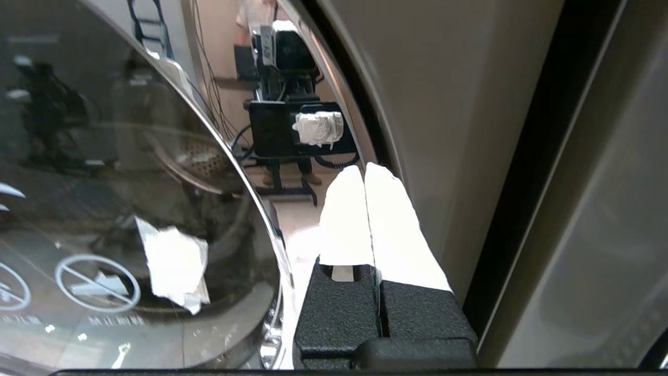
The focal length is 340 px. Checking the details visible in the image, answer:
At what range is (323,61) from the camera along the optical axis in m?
0.158

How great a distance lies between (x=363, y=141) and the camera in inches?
7.01

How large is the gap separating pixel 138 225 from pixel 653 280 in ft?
1.026

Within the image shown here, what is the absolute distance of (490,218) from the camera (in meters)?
0.235

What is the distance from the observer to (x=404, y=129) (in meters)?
0.179

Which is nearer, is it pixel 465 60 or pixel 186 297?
pixel 465 60

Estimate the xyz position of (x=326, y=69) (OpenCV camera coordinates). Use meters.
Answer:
(-0.002, -0.056, 0.160)

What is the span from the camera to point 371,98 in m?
0.169

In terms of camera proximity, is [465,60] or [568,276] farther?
[568,276]

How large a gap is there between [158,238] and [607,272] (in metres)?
0.286

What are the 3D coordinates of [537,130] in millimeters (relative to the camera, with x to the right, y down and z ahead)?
(125, -34, 201)

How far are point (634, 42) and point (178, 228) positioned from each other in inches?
10.42

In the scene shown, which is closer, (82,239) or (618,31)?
(618,31)

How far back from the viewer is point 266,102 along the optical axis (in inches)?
6.55

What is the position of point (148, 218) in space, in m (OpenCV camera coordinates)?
(-0.111, 0.019, 0.206)

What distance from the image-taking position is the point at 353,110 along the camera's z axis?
170mm

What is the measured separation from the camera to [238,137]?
0.561 feet

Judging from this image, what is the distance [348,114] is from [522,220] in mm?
147

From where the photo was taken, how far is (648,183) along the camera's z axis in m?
0.171

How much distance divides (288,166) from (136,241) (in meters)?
0.119
